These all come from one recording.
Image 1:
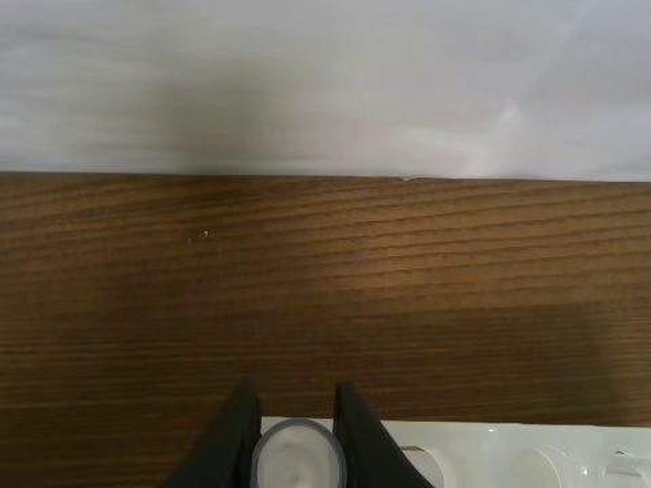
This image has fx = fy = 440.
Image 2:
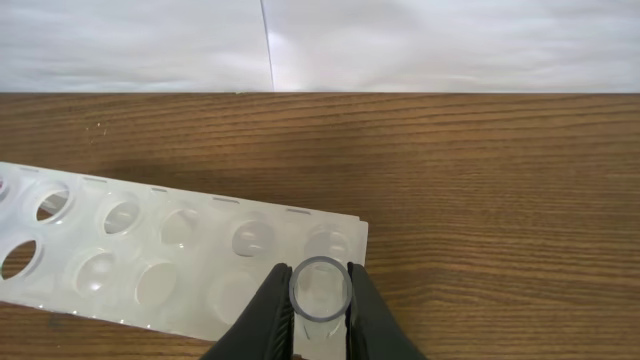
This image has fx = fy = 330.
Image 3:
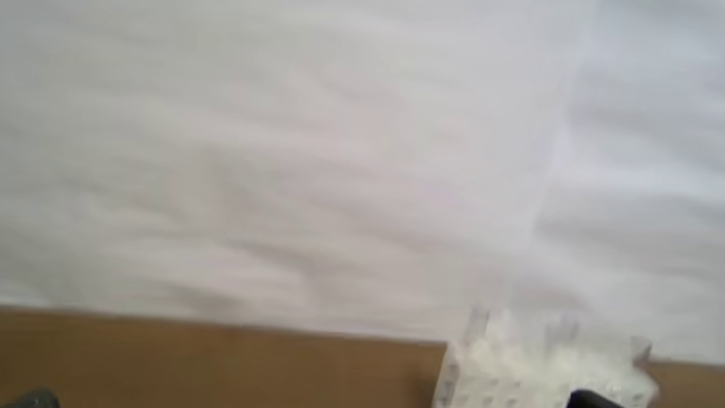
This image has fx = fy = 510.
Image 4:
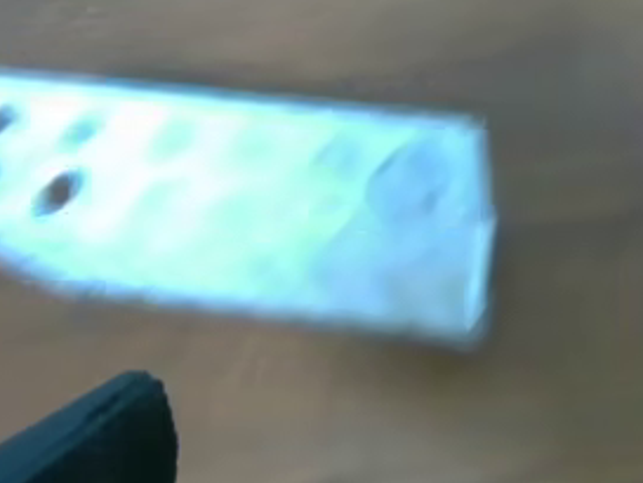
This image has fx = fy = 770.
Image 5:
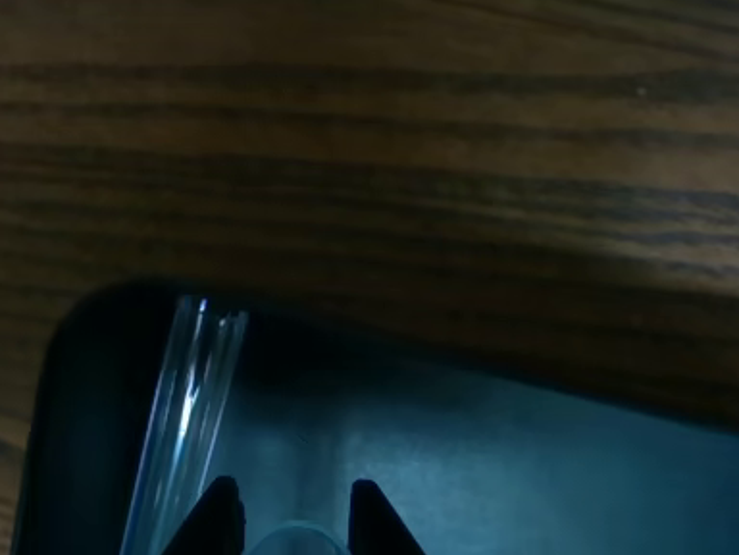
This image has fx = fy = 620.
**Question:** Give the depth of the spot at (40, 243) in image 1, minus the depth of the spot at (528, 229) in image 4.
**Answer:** -97 mm

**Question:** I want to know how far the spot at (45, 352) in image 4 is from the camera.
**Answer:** 354 mm

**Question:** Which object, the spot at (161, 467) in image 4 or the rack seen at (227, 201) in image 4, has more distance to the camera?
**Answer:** the rack seen at (227, 201) in image 4

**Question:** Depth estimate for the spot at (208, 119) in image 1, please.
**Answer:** 216 mm

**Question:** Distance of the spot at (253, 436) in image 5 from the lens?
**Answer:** 152 mm

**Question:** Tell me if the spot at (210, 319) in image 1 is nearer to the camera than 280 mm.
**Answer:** yes

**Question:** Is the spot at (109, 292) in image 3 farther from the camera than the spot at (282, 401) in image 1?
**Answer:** yes

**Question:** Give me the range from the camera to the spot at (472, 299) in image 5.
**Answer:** 150 mm

